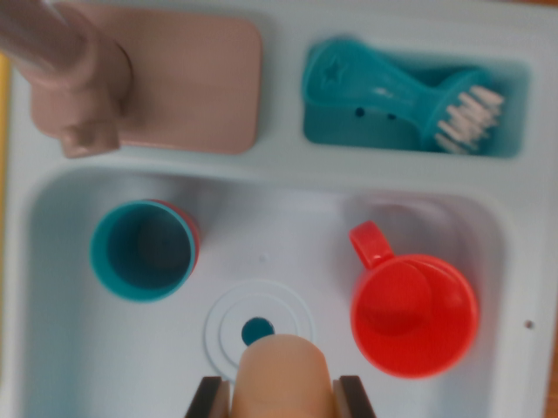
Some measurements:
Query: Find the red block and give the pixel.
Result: I can't answer that: there isn't a red block in the photo.
Query: In this picture, how far from the camera is the sink at (61,349)? Tell me briefly.
Result: Looks like 26.0cm.
Query: Can you see a teal cup? Reply YES or NO.
Result: YES
Query: which is deeper the point at (540,360) or the point at (283,326)
Tell me briefly.
Result: The point at (283,326) is deeper.
Query: Where in the image do you see the round white drain, and how far from the camera (in centimetres)?
Result: (228,324), 28.9cm
Query: What is the Euclidean distance between the teal brush at (405,97) and the point at (49,308)? Tell me briefly.
Result: The distance is about 18.4cm.
